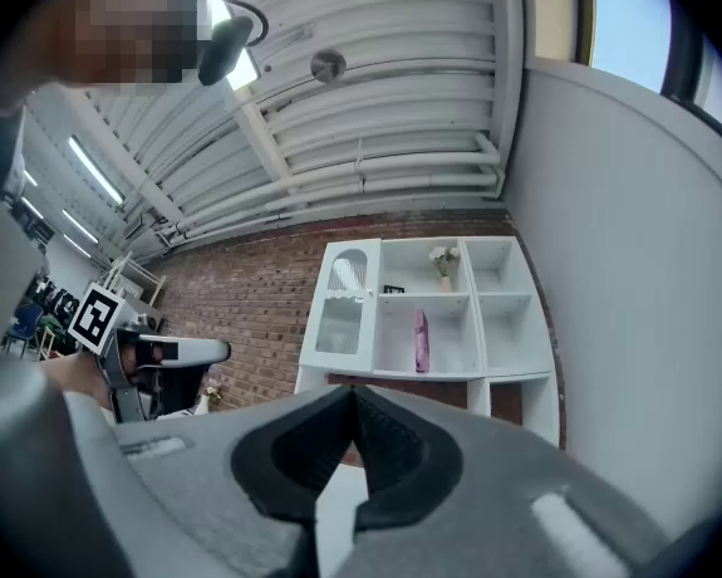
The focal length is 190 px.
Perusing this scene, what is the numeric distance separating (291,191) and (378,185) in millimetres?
838

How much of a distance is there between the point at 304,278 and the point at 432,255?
3.421 ft

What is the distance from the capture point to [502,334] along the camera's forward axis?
0.857m

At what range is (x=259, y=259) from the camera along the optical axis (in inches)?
72.63

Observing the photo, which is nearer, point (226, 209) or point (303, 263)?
point (303, 263)

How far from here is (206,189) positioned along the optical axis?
1878 millimetres

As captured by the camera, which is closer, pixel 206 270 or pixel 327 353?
pixel 327 353

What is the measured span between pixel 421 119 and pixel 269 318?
2.022 meters

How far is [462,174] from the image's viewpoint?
1.252m

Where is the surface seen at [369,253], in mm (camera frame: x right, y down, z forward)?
(47, -191, 1001)

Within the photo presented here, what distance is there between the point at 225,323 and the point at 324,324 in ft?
4.336

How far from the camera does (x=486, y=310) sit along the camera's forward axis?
33.74 inches

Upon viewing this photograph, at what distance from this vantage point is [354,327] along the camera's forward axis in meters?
0.840

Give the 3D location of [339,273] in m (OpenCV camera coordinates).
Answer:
(-0.113, -0.083, 0.993)

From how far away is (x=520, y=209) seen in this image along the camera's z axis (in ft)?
3.722

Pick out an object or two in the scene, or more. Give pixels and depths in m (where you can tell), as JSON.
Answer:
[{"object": "book", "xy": [420, 339], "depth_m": 0.717}, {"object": "wall", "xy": [638, 344]}, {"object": "vase", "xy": [446, 283], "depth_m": 0.928}, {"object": "shelf", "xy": [506, 376], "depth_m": 0.586}, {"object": "glass door", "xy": [340, 307]}]

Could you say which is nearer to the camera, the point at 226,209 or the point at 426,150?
the point at 426,150

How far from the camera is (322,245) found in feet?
5.514
